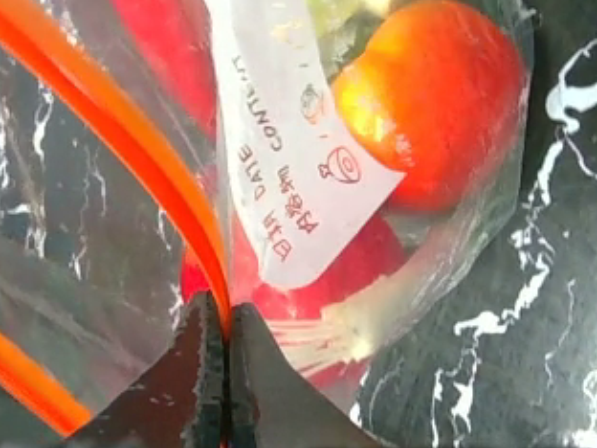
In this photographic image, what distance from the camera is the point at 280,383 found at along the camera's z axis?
3.96 inches

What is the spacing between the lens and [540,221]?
12.58 inches

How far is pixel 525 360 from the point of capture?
332mm

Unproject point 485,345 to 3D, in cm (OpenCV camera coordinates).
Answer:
(8.2, 5.4, 33.9)

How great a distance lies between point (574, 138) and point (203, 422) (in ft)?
0.845

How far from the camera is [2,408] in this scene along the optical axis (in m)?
0.505

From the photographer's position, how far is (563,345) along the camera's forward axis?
1.059 ft

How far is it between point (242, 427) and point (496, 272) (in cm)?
26.2

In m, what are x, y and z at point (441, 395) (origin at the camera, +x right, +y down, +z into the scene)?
(0.065, 0.079, 0.352)

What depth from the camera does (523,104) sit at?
307 millimetres

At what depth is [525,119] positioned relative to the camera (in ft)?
1.018

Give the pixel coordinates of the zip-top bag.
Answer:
[27, 163]

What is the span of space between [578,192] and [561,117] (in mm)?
31

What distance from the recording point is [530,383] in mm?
332
